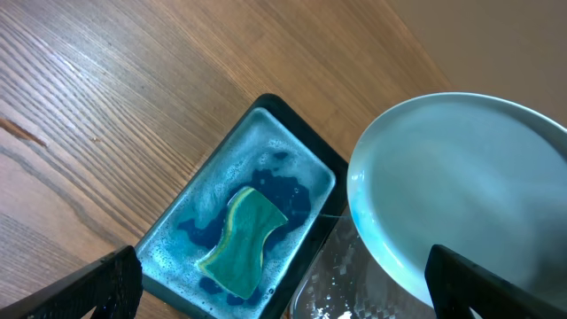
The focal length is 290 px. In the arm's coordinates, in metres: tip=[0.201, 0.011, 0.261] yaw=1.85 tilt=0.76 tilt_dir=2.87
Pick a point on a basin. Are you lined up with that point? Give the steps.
Basin: at (191, 204)
Going straight down, the gripper lands at: (179, 222)
Error right in the image ≈ 0.013 m
Error up in the image ≈ 0.021 m
Image right, in the arm's axes = (cos(yaw), sin(yaw)) = (cos(1.85), sin(1.85)) = (-0.276, 0.961)
Image up, in the arm's axes = (-sin(yaw), cos(yaw)) = (-0.961, -0.276)
Move = error right × image right + error up × image up = 0.013 × (-0.276, 0.961) + 0.021 × (-0.961, -0.276) = (-0.024, 0.007) m
Goal = tip + move = (0.201, 0.011) + (-0.024, 0.007) = (0.177, 0.018) m
Distance to move = √((-0.024)² + 0.007²) = 0.025 m
Lined up (within 0.02 m)? 0.025 ≥ 0.02, so no
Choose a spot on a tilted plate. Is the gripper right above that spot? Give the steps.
Tilted plate: at (479, 195)
Going straight down, the gripper lands at: (179, 222)
Error right in the image ≈ 0.181 m
Error up in the image ≈ 0.027 m
Image right, in the arm's axes = (cos(yaw), sin(yaw)) = (cos(1.85), sin(1.85)) = (-0.276, 0.961)
Image up, in the arm's axes = (-sin(yaw), cos(yaw)) = (-0.961, -0.276)
Move = error right × image right + error up × image up = 0.181 × (-0.276, 0.961) + 0.027 × (-0.961, -0.276) = (-0.076, 0.166) m
Goal = tip + move = (0.201, 0.011) + (-0.076, 0.166) = (0.125, 0.177) m
Distance to move = √((-0.076)² + 0.166²) = 0.183 m
Lined up (within 0.02 m)? 0.183 ≥ 0.02, so no
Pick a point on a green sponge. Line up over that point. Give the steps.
Green sponge: at (241, 244)
Going straight down, the gripper lands at: (179, 222)
Error right in the image ≈ 0.077 m
Error up in the image ≈ -0.028 m
Image right, in the arm's axes = (cos(yaw), sin(yaw)) = (cos(1.85), sin(1.85)) = (-0.276, 0.961)
Image up, in the arm's axes = (-sin(yaw), cos(yaw)) = (-0.961, -0.276)
Move = error right × image right + error up × image up = 0.077 × (-0.276, 0.961) + (-0.028) × (-0.961, -0.276) = (0.006, 0.082) m
Goal = tip + move = (0.201, 0.011) + (0.006, 0.082) = (0.207, 0.093) m
Distance to move = √(0.006² + 0.082²) = 0.082 m
Lined up before the move (within 0.02 m)? 0.082 ≥ 0.02, so no
